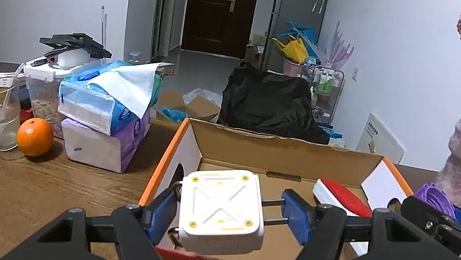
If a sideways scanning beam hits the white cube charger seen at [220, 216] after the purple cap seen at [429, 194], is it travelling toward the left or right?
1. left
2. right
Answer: 1.
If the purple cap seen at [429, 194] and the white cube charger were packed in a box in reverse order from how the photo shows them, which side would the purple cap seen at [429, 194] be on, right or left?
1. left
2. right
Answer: 1.
